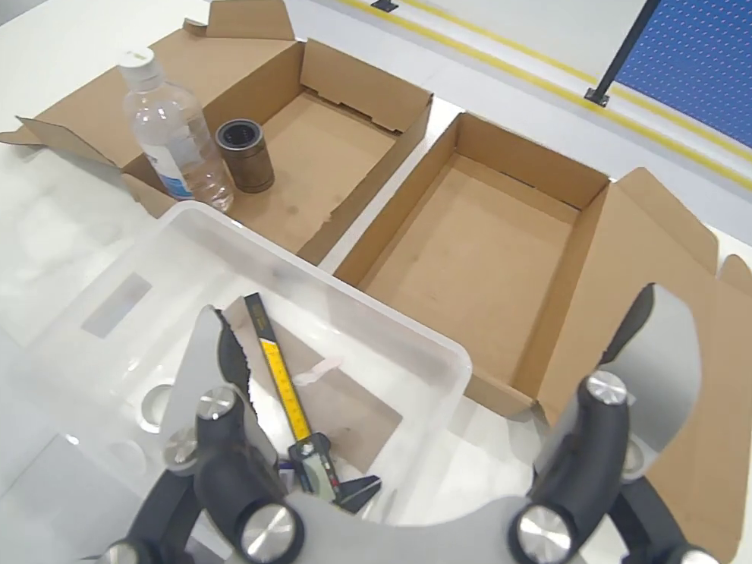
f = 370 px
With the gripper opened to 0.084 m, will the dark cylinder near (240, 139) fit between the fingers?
yes

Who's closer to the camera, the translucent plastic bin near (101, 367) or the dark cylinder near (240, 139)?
translucent plastic bin

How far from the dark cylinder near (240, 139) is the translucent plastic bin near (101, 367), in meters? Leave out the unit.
0.282

